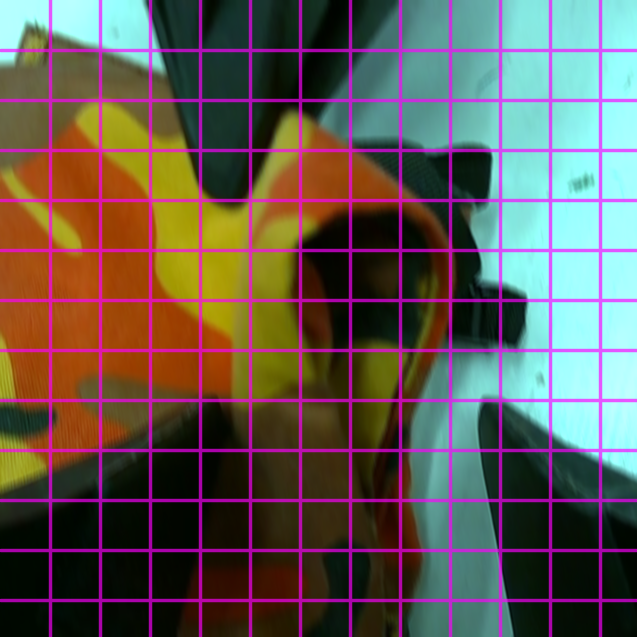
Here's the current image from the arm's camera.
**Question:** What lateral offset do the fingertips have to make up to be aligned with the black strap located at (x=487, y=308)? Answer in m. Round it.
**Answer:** 0.04 m to the right

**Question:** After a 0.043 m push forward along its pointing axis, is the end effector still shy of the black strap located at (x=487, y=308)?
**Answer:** no

